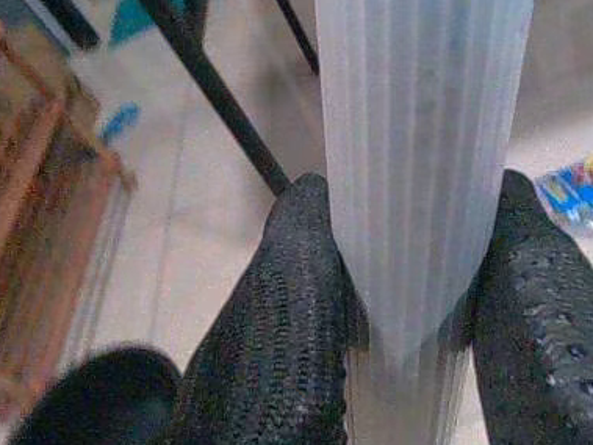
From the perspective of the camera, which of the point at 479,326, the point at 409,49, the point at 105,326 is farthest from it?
the point at 105,326

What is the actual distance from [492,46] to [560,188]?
949mm

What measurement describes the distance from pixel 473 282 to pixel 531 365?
15 mm

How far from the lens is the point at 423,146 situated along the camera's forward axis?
0.197 ft

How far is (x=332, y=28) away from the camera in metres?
0.059

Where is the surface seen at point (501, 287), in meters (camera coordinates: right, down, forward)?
(0.023, 0.007, 0.070)

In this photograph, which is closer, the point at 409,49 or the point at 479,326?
the point at 409,49

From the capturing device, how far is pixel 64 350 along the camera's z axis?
1.227 metres

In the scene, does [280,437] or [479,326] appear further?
[479,326]

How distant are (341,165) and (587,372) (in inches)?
1.23

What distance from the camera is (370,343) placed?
0.084 metres

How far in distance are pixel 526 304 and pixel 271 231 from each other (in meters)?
0.034

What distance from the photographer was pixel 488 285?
74 millimetres

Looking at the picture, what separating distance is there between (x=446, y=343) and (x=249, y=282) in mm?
27

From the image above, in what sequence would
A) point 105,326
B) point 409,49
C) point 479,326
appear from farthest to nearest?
point 105,326
point 479,326
point 409,49

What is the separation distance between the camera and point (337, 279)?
0.248ft

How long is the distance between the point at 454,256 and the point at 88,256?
129.1 centimetres

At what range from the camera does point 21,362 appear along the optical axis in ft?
3.857

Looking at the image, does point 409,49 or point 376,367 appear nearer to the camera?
point 409,49

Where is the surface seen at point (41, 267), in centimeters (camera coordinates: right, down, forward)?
(-49.6, 8.4, 130.6)

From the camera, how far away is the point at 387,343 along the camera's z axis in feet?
0.273

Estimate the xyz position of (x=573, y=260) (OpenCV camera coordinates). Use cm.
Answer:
(3.0, 0.4, 6.8)

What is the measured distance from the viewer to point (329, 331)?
67mm
